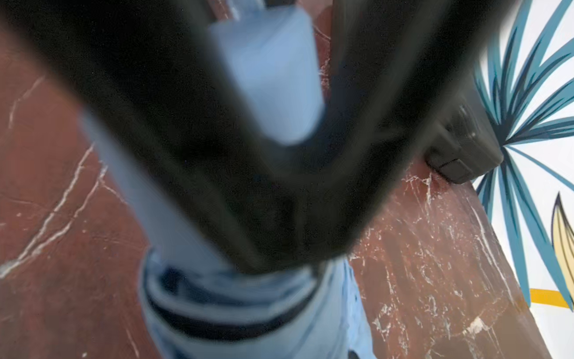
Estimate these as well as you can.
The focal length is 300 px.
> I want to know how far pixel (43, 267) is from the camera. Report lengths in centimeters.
11.4 centimeters
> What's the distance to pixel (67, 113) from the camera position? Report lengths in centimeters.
14.5 centimeters
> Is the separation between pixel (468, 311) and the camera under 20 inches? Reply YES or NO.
YES
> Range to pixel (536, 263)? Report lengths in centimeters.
39.5 centimeters
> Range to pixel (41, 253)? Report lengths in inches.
4.5 inches
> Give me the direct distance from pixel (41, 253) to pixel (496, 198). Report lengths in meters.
0.530 meters
